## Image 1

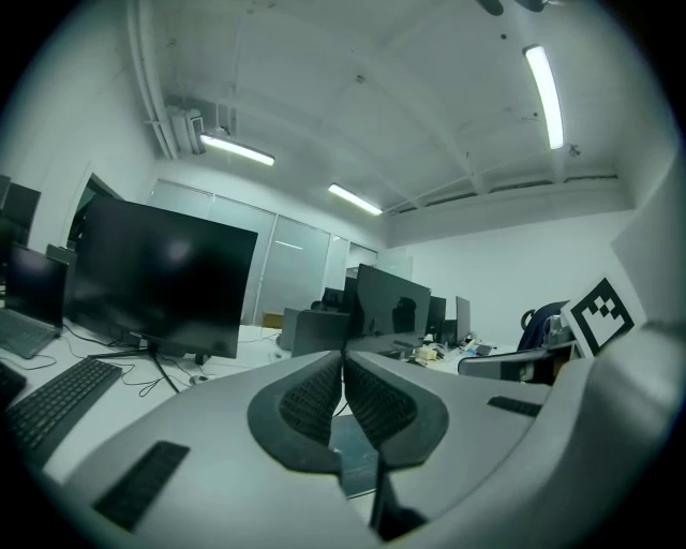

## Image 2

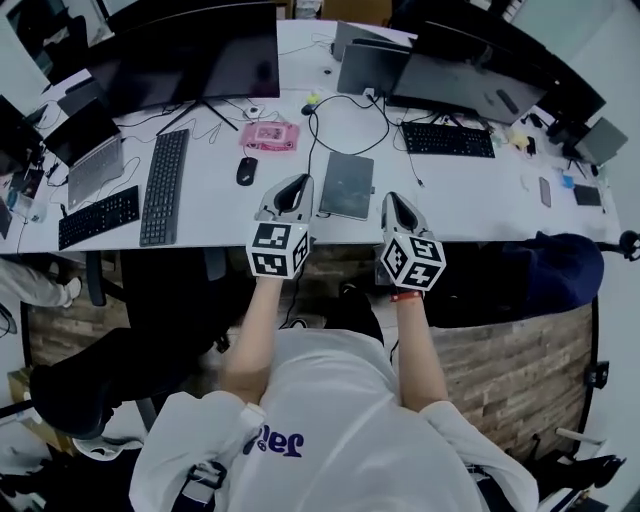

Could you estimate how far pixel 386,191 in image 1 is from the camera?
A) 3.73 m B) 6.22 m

A) 3.73 m

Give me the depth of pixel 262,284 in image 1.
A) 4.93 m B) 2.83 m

B) 2.83 m

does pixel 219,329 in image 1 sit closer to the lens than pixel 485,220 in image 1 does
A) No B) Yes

B) Yes

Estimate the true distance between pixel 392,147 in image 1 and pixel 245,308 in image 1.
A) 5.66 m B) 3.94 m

B) 3.94 m

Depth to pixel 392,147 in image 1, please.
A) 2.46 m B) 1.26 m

A) 2.46 m

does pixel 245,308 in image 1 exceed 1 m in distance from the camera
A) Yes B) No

A) Yes

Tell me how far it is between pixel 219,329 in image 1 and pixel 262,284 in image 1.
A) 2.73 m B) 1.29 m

A) 2.73 m

